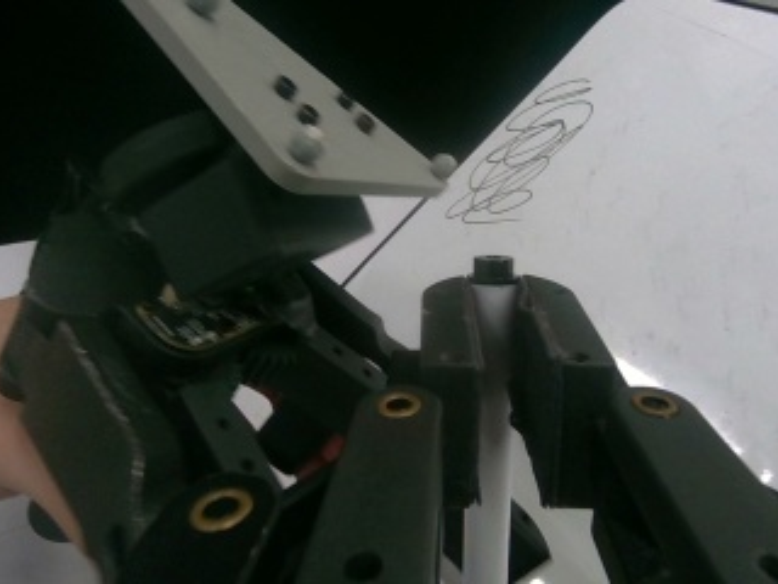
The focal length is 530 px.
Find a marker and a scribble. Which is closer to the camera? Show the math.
Marker: at (487, 271), depth ≈ 11.3 cm
Scribble: at (528, 152), depth ≈ 31.0 cm
Compare the depths: 11.3 < 31.0
Closer: marker
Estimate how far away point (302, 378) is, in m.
0.151
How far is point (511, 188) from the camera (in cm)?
30.3
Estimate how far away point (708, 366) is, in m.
0.214
